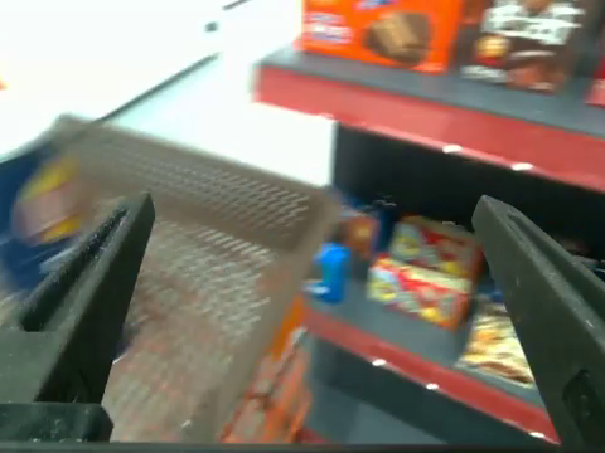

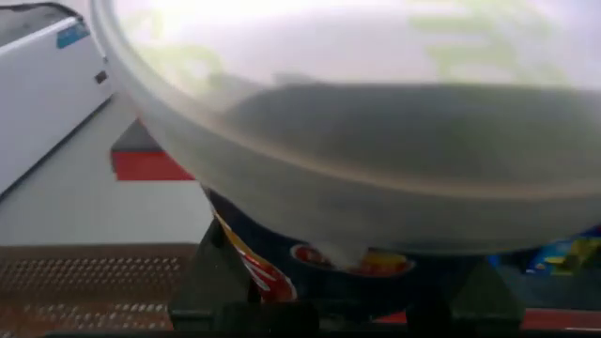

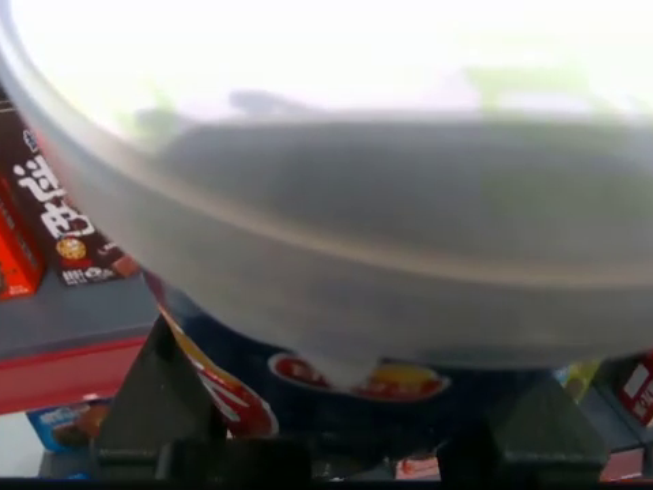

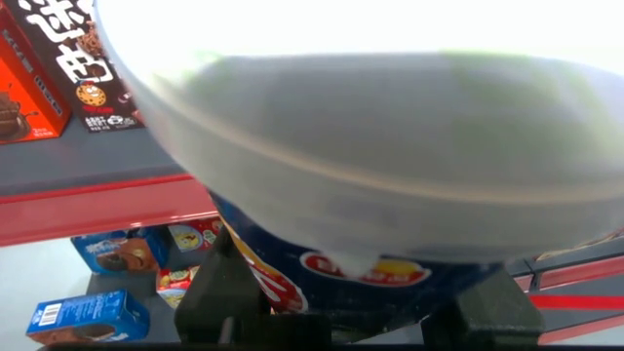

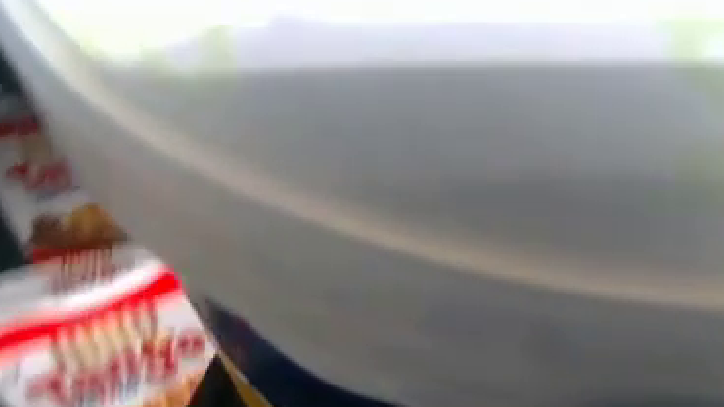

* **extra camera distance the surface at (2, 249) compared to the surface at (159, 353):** 187 mm
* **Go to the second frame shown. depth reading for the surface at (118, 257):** 380 mm
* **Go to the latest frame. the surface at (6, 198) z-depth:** 424 mm
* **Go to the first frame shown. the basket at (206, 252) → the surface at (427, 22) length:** 315 mm
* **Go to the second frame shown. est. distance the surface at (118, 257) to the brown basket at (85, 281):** 62 mm
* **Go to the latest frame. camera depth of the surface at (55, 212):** 444 mm
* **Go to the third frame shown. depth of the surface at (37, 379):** 298 mm
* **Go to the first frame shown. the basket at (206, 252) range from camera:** 424 mm
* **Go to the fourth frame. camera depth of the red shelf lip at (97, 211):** 254 mm
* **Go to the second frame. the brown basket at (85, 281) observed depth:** 393 mm
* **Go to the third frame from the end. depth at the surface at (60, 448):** 626 mm
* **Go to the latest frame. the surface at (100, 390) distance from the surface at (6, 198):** 186 mm
